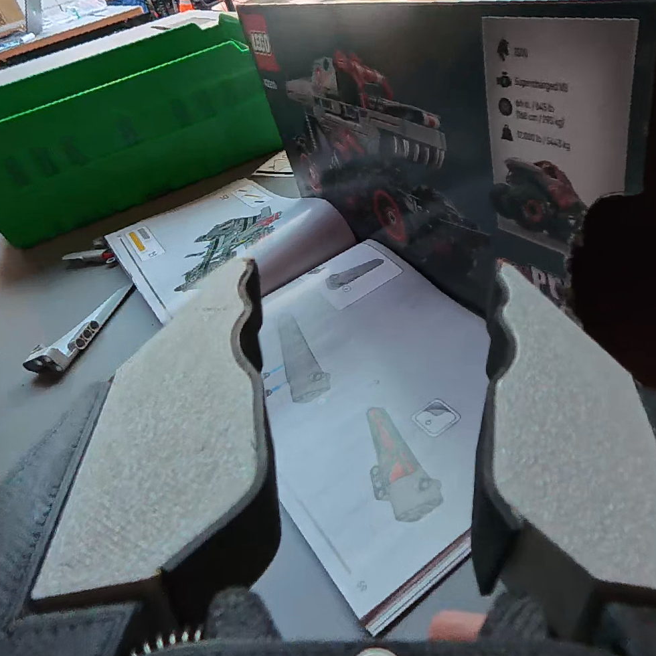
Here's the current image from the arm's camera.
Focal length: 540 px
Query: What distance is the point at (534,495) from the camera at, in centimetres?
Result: 7.1
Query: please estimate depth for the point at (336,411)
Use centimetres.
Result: 24.1
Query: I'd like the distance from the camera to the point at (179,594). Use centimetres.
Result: 6.6
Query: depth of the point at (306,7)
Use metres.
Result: 0.249
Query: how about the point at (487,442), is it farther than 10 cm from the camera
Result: No
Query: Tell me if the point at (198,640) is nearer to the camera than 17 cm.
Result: Yes
